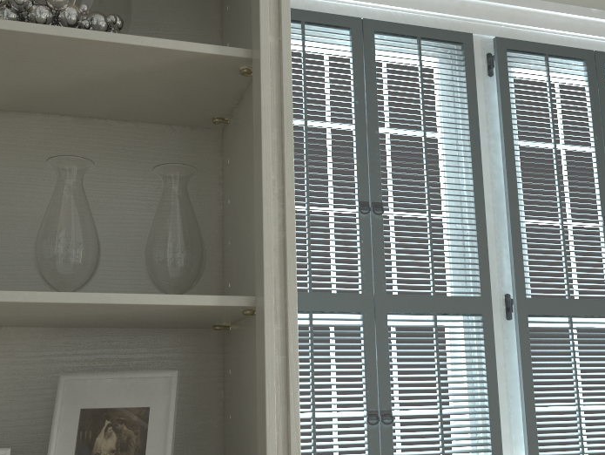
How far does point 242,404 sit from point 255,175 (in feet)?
1.32

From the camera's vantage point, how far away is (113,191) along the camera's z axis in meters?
1.49

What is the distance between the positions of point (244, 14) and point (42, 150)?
0.46m

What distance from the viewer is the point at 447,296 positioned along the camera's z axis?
2.56 meters

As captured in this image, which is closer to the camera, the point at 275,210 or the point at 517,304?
the point at 275,210

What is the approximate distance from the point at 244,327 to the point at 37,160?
0.51 meters

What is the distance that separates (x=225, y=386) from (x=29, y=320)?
0.39 m

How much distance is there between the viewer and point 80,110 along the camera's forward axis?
147 cm

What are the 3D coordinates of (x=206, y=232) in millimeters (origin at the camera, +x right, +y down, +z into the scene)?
(-190, 10, 1528)

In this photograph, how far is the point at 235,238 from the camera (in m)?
1.43

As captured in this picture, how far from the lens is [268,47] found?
1231 mm

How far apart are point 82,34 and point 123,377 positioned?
0.55m

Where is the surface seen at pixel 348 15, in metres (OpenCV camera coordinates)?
(0.16, -0.74, 2.73)

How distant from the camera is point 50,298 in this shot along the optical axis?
109cm

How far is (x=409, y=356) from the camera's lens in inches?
97.4

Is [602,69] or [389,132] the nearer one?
[389,132]

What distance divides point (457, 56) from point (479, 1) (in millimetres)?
216

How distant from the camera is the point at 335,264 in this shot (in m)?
2.46

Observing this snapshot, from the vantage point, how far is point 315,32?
2.72 metres

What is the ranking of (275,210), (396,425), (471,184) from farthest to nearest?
1. (471,184)
2. (396,425)
3. (275,210)

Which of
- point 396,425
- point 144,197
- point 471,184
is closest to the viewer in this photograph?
point 144,197

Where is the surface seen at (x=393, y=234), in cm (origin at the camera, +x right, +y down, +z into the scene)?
(31, 2, 264)
